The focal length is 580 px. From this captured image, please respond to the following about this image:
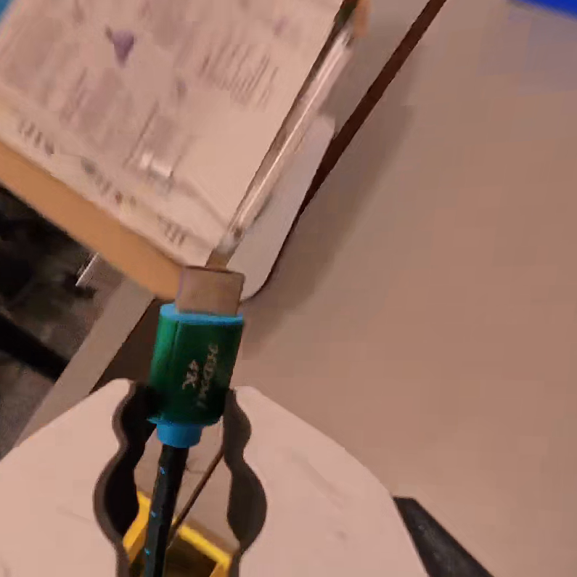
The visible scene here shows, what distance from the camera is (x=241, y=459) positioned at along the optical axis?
97 mm

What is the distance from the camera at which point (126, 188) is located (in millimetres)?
485

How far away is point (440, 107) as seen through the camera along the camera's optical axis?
2.128ft

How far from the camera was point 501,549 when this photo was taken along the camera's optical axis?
39.5 cm

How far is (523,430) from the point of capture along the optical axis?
1.442 ft

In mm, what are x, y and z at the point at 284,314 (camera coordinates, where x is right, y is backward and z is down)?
(-8, -585, 32)

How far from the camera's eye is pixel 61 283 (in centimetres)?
198.5

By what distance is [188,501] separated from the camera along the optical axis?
499 millimetres

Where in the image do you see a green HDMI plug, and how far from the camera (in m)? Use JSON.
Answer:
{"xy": [194, 361], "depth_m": 0.128}

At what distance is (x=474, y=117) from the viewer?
24.60 inches
